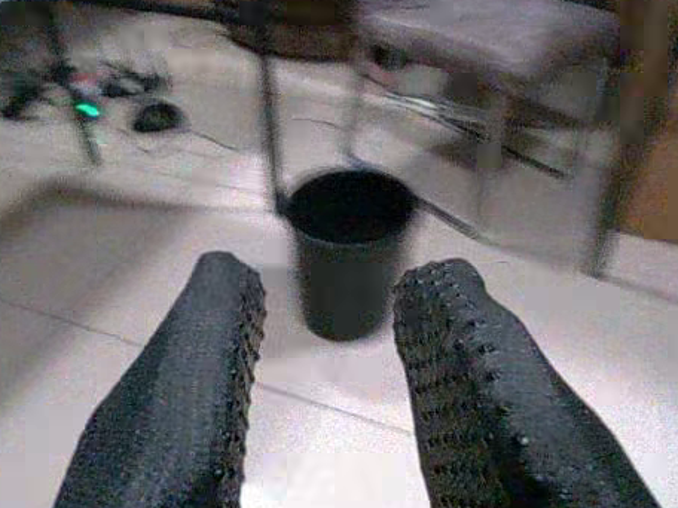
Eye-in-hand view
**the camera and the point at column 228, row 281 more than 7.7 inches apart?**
No.

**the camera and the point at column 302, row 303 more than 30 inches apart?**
Yes.

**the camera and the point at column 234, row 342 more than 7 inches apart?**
No.

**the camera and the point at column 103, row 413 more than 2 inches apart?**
Yes.

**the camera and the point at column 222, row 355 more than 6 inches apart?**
No.

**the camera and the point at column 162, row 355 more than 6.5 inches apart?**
No.

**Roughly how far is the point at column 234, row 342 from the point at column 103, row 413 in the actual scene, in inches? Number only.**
0.7

